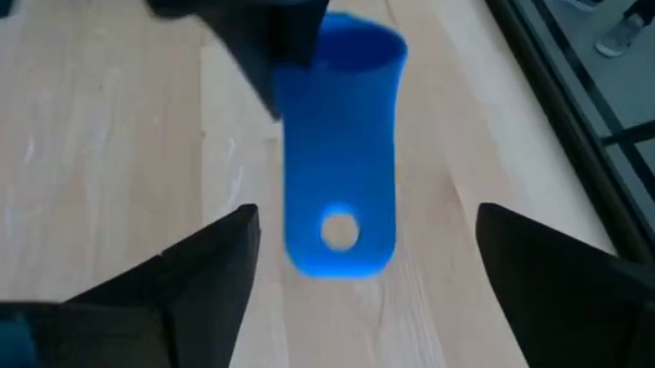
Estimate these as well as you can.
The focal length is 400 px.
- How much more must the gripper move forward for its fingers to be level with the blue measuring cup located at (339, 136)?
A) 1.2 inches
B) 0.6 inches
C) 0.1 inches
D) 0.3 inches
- A
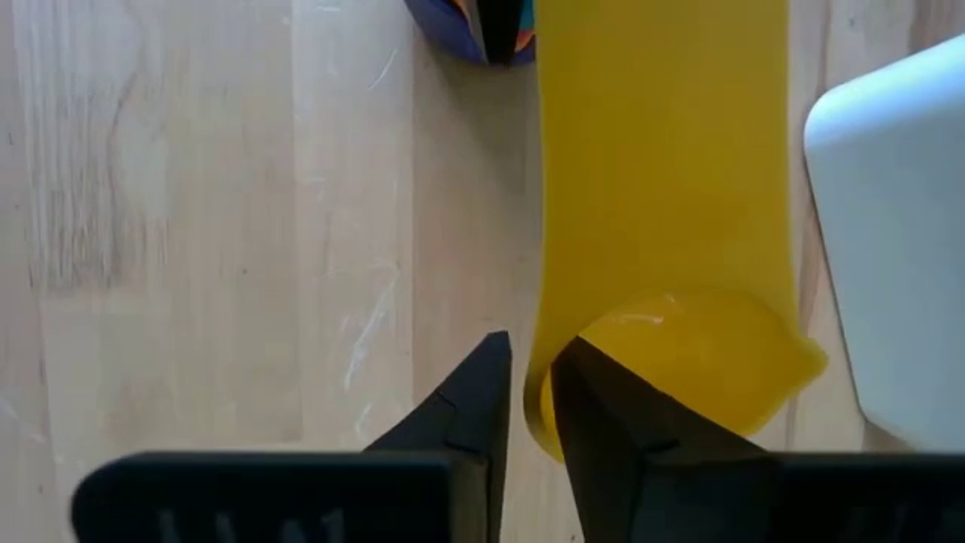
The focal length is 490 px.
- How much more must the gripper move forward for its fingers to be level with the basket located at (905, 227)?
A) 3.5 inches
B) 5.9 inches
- A
